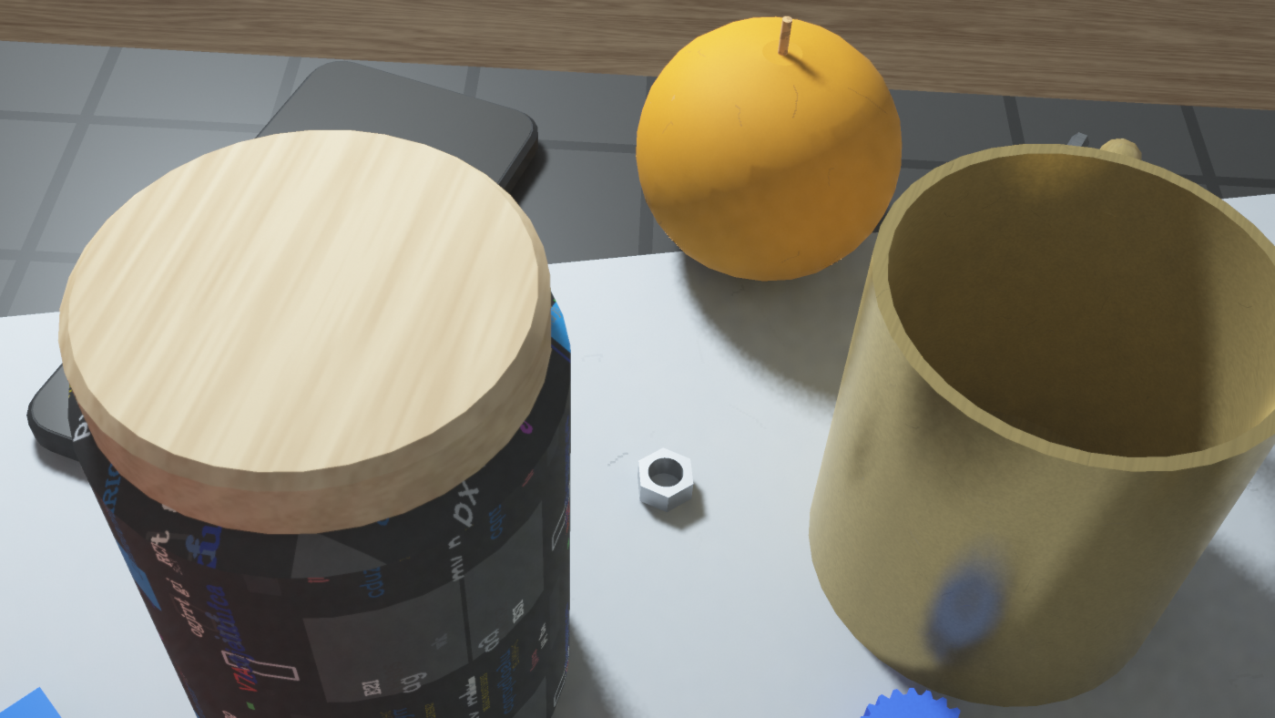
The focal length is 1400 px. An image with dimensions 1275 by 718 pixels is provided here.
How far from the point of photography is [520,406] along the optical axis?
21.6cm

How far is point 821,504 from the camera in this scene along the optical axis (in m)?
0.323

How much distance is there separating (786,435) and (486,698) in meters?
0.126

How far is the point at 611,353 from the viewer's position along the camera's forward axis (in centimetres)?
37.4

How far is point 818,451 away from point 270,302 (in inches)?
6.95

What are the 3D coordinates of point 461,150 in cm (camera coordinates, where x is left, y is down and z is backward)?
(5.2, -6.1, -41.0)

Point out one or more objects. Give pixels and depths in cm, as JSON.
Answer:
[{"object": "mug", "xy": [1062, 353], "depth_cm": 33.8}, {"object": "jar", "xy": [331, 429], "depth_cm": 20.2}]

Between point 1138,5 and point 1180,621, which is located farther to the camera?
point 1138,5

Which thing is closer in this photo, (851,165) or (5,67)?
(851,165)

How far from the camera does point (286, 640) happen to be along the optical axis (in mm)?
223

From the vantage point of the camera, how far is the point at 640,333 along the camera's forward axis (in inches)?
14.93

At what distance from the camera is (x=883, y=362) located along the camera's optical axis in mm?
266

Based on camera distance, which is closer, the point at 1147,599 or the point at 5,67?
the point at 1147,599

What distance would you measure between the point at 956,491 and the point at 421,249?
11.1 centimetres

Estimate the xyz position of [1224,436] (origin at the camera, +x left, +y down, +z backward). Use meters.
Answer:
(-0.125, 0.017, -0.297)

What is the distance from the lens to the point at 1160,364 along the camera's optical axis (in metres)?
0.318

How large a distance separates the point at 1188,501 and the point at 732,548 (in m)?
0.115

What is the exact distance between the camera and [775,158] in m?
0.345
